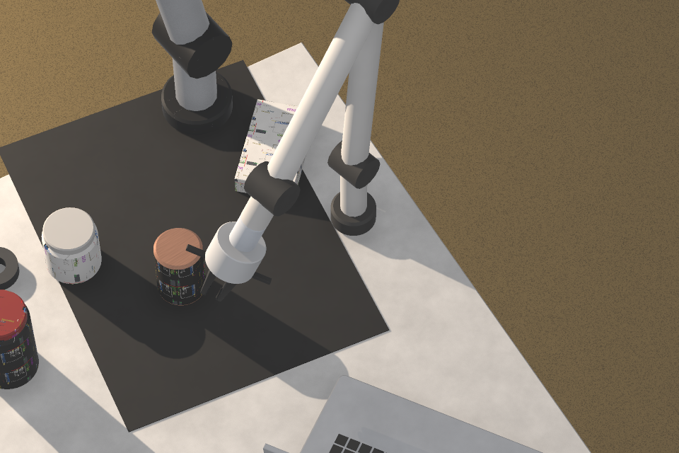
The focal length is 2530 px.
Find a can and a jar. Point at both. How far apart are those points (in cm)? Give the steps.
Can: pixel (178, 267), depth ≈ 375.5 cm
Jar: pixel (71, 245), depth ≈ 379.1 cm
Difference across the image ≈ 16.7 cm
Depth difference = 379.1 − 375.5 = 3.6 cm
Distance = √(difference across the image² + depth difference²) = √(16.7² + 3.6²) = 17.1 cm
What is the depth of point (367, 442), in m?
3.705
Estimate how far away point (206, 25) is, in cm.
384.6
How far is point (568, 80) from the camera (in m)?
4.976
